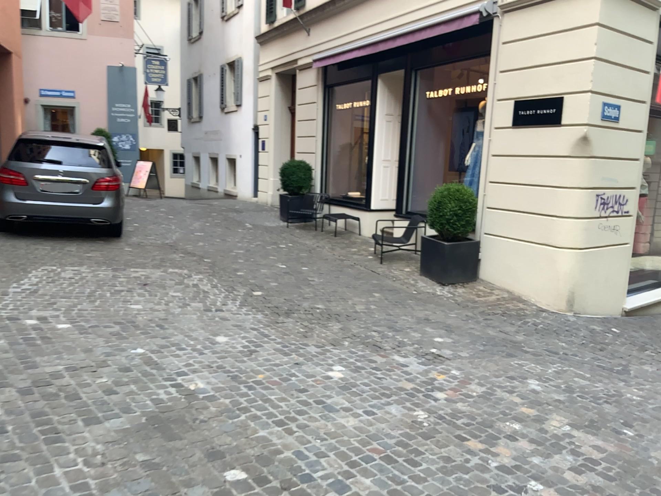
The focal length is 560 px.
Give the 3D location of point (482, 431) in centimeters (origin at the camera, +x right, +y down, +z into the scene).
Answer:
(97, 112, 341)

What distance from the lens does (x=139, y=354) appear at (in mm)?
3969

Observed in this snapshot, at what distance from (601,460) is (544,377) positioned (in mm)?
1405

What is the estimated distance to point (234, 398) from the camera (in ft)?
11.2

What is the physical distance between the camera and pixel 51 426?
278 centimetres

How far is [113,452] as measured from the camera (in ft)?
8.54

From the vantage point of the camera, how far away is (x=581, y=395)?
14.1 feet

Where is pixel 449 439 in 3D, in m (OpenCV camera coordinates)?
(0.72, 1.11, 3.24)

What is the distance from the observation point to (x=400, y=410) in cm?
357

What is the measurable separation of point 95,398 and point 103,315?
1.82 m

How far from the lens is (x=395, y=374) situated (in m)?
4.25

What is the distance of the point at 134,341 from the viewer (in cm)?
424

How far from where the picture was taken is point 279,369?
13.1 feet

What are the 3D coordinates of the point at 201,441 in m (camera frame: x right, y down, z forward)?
(-0.62, 0.98, 2.81)

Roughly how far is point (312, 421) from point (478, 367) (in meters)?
2.02
